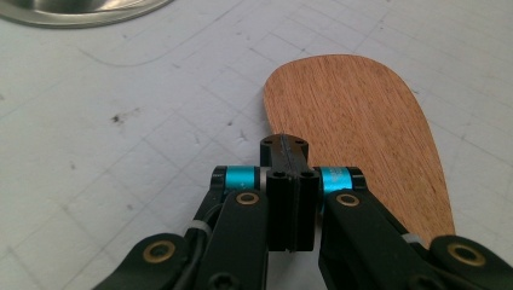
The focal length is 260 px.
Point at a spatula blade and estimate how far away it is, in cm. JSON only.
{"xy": [357, 121], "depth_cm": 11.4}
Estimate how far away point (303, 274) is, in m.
0.094
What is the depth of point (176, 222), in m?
0.100
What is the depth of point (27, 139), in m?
0.113
